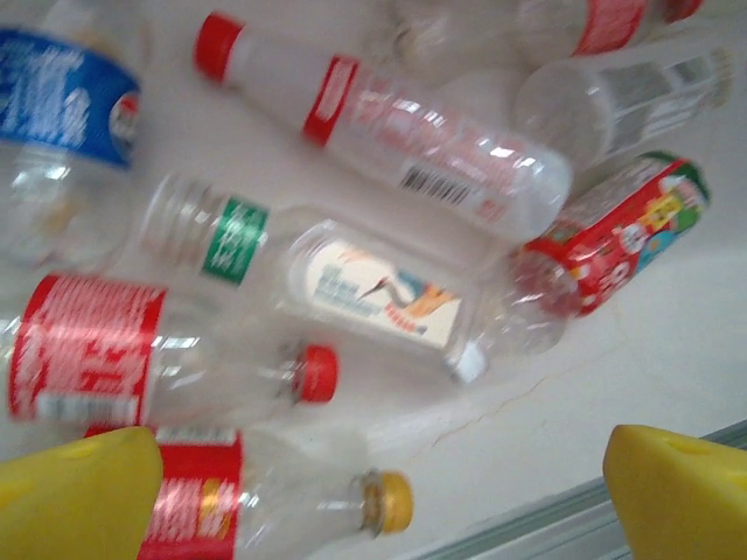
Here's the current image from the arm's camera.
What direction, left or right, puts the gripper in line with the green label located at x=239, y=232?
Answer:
From the hand's current position, the green label located at x=239, y=232 is to the left.
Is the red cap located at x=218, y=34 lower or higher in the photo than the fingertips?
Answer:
The red cap located at x=218, y=34 is higher in the photo.
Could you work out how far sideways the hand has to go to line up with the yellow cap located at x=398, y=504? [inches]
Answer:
The horizontal offset in the image from the tool tip to the yellow cap located at x=398, y=504 is 0.4 inches right.
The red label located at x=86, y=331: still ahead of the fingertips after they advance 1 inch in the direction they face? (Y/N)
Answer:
Y
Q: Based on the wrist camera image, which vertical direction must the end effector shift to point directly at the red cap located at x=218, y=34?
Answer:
In the camera picture, the vertical way to aim at the red cap located at x=218, y=34 is up.
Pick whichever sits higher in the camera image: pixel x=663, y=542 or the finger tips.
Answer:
In the camera image, the finger tips appear higher than pixel x=663, y=542.
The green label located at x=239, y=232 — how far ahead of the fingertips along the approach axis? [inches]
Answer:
The gripper's remaining advance to be level with the green label located at x=239, y=232 is 4.8 inches.
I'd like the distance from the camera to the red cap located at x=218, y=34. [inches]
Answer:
Judging by eye, the red cap located at x=218, y=34 is 8.5 inches from the camera.
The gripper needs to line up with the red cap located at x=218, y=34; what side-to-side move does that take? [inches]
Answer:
The left/right displacement of the red cap located at x=218, y=34 relative to the tool tip is 3.0 inches left.
